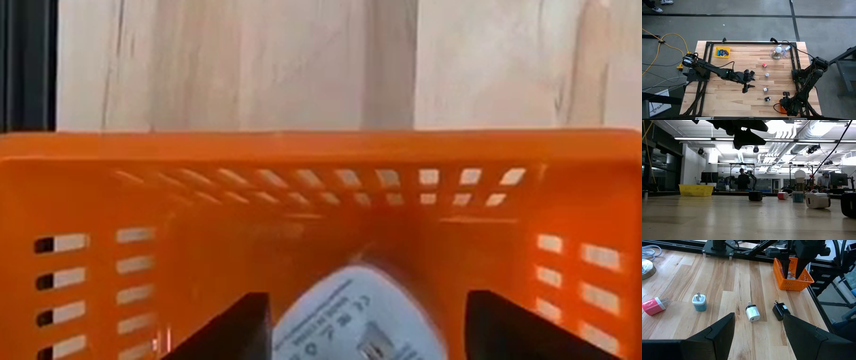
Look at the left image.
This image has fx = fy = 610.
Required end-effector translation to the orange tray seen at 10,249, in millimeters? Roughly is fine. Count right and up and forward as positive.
[-67, +11, +4]
